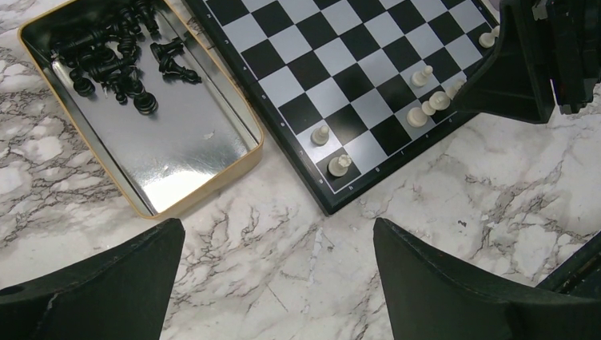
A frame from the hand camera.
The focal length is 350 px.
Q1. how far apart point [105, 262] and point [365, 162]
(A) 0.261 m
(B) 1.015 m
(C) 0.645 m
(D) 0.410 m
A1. A

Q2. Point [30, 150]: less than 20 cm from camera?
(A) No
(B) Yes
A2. A

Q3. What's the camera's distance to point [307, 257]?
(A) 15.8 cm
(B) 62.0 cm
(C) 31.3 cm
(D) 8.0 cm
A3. C

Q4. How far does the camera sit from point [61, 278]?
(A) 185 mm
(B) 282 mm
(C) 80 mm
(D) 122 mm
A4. C

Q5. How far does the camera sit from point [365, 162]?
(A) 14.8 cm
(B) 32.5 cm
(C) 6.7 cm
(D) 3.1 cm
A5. B

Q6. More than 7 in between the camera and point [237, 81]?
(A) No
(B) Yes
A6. B

